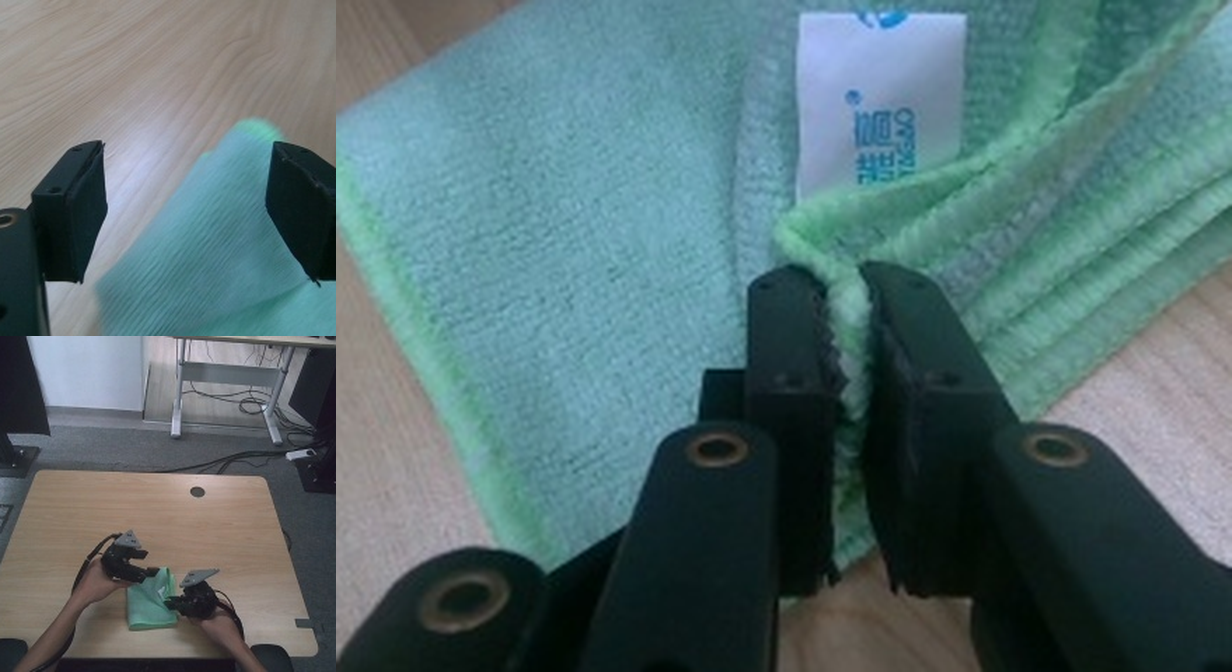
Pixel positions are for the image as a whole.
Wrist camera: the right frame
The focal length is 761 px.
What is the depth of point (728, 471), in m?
0.066
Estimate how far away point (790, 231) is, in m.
0.100
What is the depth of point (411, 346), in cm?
11.6
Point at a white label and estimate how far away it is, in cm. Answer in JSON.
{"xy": [881, 98], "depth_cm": 9.8}
